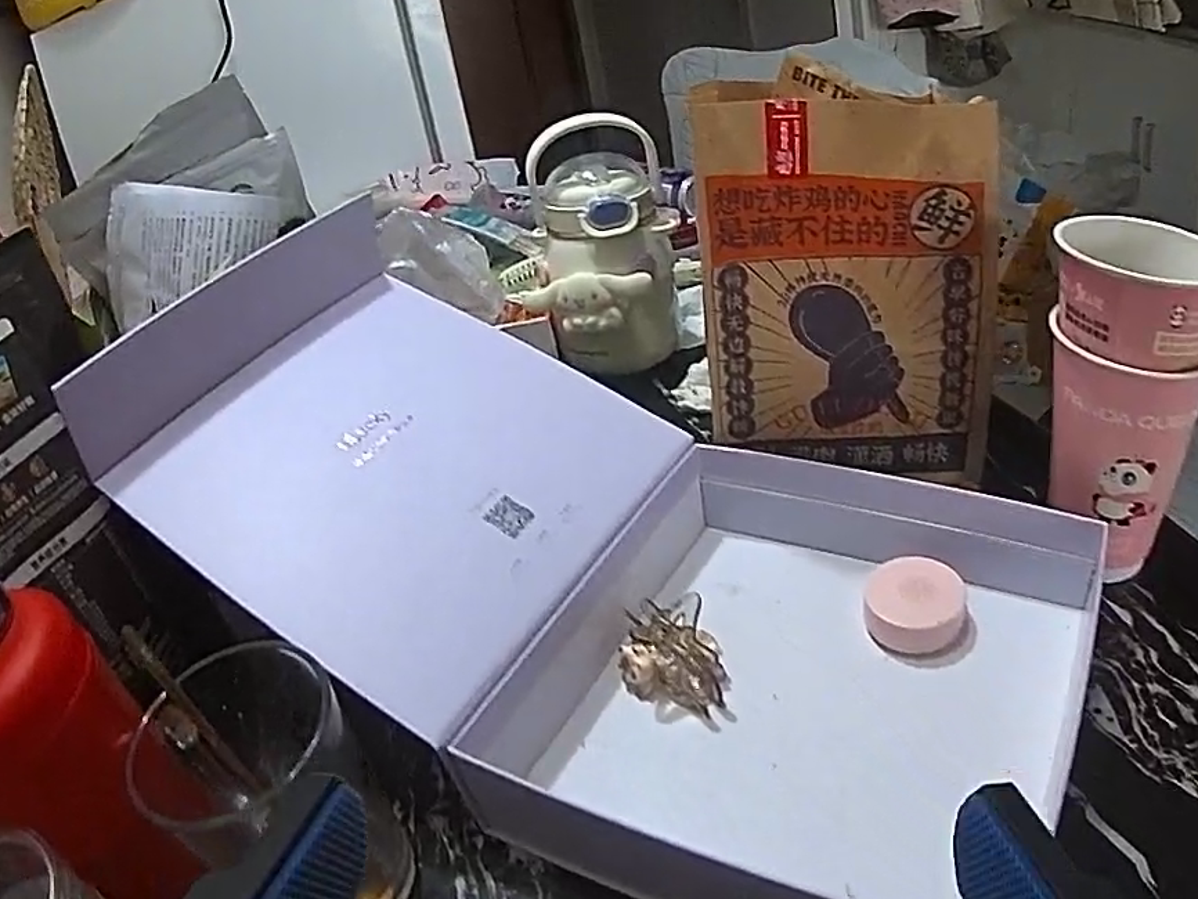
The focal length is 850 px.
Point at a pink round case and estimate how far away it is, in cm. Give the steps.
Position in the image: (915, 605)
Edge pixels: (863, 608), (969, 608)
Size in the image = 969 - 863 = 106 px
Real size ≈ 5.1 cm
Distance = focal length * real size / size in the image = 850 * 5.1 / 106 = 40.9 cm
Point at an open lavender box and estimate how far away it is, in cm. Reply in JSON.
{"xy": [800, 851], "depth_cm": 32.2}
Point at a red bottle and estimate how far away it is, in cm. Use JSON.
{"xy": [33, 712], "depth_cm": 24.6}
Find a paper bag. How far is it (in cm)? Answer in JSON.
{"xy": [841, 311], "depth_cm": 41.2}
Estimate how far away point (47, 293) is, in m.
0.31
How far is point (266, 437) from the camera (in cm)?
38.8
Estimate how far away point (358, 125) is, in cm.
92.4
